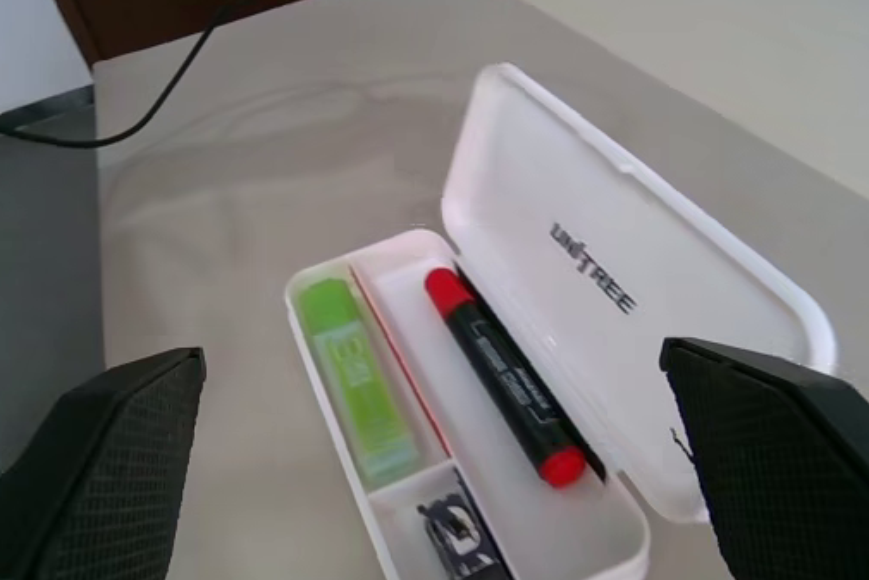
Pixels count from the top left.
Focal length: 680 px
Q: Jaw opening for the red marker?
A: 1.8 centimetres
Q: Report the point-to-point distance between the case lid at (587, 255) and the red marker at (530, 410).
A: 6.1 centimetres
